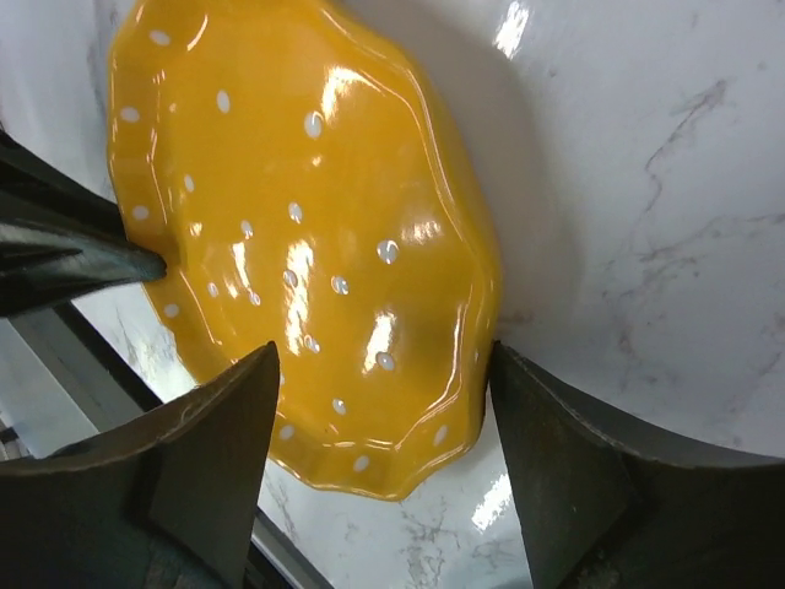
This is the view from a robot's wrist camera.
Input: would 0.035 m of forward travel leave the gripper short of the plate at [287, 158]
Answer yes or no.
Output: yes
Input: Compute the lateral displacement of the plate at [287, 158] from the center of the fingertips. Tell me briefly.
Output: The side-to-side move that centers the gripper on the plate at [287, 158] is 0.032 m left.
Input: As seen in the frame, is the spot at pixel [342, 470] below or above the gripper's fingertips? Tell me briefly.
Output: In the frame, the spot at pixel [342, 470] is below the gripper's fingertips.
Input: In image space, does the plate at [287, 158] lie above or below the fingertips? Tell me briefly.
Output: In the image, the plate at [287, 158] is above the fingertips.
